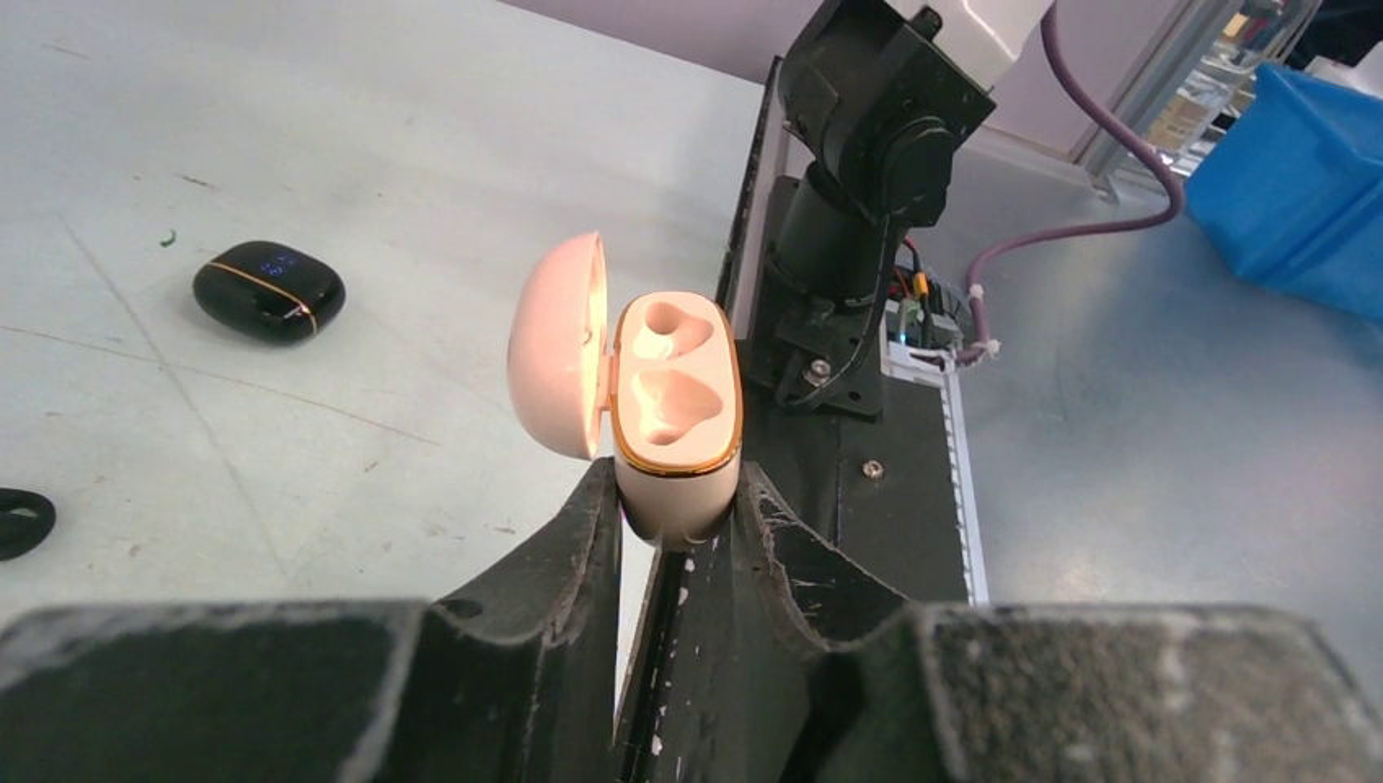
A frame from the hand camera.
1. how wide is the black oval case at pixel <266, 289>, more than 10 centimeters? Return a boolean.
false
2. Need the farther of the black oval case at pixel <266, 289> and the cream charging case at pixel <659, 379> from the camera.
It's the black oval case.
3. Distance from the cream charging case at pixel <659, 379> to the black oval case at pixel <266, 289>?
I get 0.236 meters.
